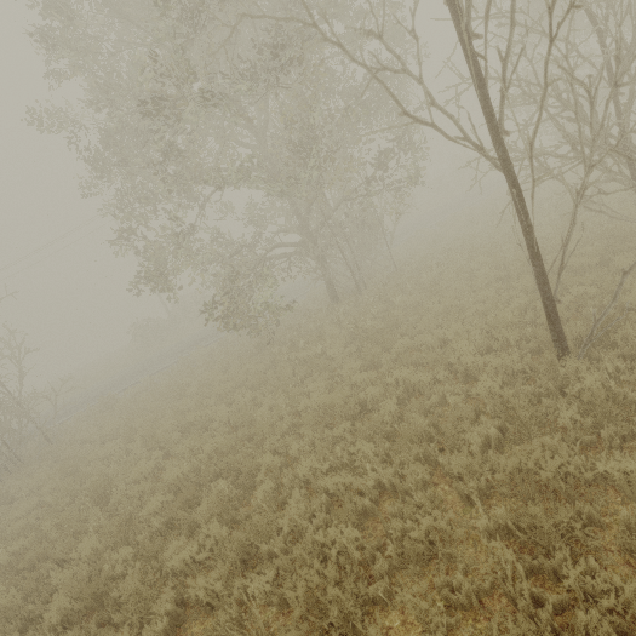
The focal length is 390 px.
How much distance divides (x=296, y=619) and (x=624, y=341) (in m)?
6.11

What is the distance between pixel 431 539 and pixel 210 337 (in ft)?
67.9

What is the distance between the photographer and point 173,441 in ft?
36.0

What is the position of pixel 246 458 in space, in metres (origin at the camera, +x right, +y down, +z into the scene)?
(-1.38, 2.71, 7.39)

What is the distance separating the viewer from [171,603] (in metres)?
5.13

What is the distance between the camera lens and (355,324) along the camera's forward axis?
481 inches

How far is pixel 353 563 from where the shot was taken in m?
4.65

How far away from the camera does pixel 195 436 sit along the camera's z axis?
9.34m

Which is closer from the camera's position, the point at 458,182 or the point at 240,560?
the point at 240,560

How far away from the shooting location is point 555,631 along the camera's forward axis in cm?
328

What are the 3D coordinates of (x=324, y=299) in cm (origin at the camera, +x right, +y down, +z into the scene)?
(26, -83, 1799)

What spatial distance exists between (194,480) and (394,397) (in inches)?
185

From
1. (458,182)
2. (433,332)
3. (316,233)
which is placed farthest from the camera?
(458,182)

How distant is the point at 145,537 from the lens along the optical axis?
7068 mm

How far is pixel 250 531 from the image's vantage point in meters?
5.61

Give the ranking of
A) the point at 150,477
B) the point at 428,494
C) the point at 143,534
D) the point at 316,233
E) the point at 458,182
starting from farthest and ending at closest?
the point at 458,182
the point at 316,233
the point at 150,477
the point at 143,534
the point at 428,494

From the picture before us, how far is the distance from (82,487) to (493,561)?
10.6m

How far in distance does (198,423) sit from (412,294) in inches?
314

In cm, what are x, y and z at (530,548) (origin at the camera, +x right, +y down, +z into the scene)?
(226, 246, 412)

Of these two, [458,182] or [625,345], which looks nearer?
[625,345]

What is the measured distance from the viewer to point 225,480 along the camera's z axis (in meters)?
7.41

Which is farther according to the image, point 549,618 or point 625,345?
point 625,345

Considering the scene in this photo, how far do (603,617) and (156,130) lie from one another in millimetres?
12719
